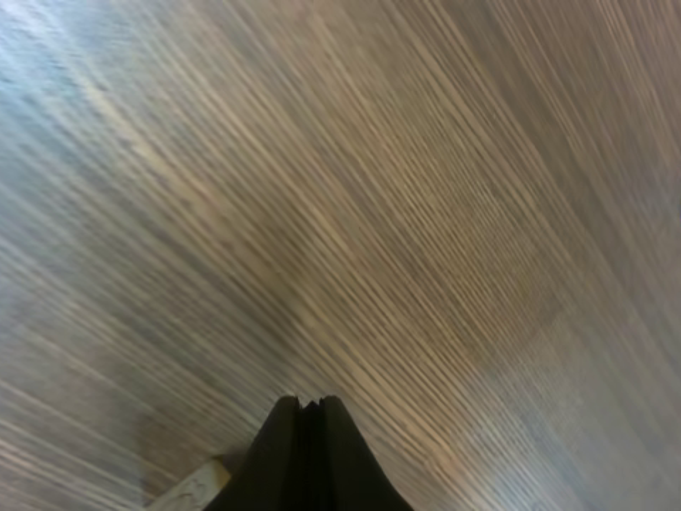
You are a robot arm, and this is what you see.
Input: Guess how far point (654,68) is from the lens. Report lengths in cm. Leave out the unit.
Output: 21.7
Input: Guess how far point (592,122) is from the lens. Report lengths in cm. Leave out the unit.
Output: 20.7
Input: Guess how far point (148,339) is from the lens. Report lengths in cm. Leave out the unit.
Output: 14.3
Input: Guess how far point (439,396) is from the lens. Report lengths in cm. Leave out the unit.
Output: 20.2
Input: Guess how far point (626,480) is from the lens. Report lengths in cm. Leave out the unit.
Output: 28.3
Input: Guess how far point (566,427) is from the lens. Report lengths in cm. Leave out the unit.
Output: 24.6
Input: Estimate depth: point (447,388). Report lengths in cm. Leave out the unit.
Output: 20.3
